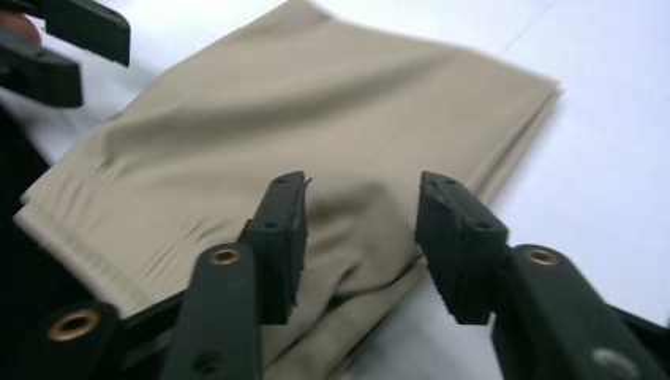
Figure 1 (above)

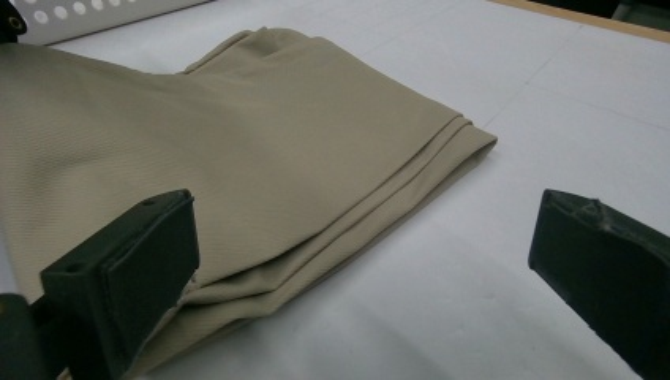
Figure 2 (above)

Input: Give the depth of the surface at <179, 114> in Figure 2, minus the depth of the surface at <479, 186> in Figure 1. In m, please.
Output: 0.075 m
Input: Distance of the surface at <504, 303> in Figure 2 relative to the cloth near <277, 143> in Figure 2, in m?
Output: 0.139 m
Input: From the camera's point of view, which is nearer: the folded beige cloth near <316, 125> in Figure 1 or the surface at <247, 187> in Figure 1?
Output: the surface at <247, 187> in Figure 1
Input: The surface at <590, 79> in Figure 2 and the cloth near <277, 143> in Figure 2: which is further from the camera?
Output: the surface at <590, 79> in Figure 2
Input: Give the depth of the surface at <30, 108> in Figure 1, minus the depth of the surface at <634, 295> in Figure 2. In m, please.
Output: 0.147 m
